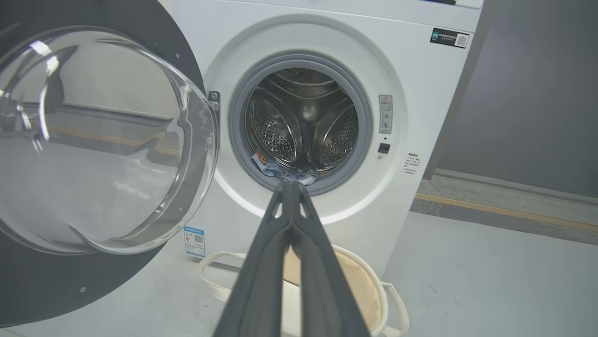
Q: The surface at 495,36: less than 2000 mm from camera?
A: Yes
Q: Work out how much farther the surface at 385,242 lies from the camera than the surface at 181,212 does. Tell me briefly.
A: Depth-wise, the surface at 385,242 exceeds the surface at 181,212 by 183 mm.
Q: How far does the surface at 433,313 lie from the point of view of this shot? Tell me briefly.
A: The surface at 433,313 sits 668 mm from the camera.
